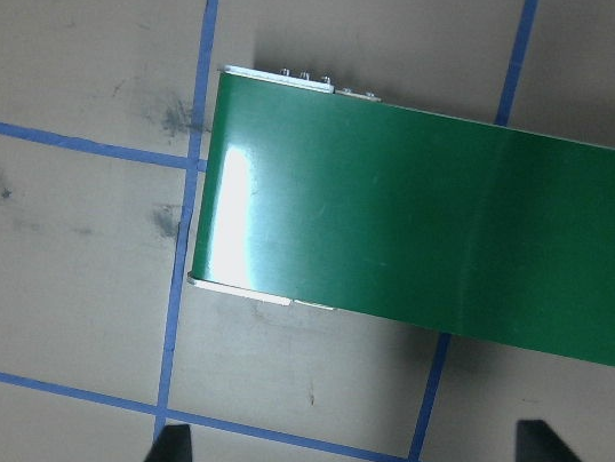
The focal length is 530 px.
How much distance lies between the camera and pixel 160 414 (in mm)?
502

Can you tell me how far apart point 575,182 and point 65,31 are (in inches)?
16.17

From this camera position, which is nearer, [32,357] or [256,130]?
[256,130]

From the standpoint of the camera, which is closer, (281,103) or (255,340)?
(281,103)

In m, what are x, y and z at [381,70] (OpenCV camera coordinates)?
(0.059, -0.128, 0.422)

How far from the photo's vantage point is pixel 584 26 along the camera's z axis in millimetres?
403

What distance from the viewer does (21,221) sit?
1.560 ft

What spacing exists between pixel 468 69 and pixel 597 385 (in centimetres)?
29.5

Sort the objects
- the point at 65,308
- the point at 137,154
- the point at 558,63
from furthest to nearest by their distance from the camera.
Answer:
1. the point at 65,308
2. the point at 137,154
3. the point at 558,63

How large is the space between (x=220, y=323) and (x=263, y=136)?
0.190 metres

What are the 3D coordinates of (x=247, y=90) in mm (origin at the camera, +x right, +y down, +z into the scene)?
(-41, -96, 365)

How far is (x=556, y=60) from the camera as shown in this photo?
40.9 centimetres

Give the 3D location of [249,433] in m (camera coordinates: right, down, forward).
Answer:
(-0.055, 0.192, 0.498)

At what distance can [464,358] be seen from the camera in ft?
1.521

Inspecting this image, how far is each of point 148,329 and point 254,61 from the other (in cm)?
25.6

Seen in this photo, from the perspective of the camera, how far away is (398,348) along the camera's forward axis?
0.467 m

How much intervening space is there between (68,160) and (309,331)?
10.14 inches

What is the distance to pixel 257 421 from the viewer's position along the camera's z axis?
0.494m

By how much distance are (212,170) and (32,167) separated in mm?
192

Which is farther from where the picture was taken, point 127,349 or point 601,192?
point 127,349

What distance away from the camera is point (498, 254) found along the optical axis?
37.0 cm

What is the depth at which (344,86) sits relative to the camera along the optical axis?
16.81 inches

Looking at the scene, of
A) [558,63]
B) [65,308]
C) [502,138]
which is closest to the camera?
[502,138]
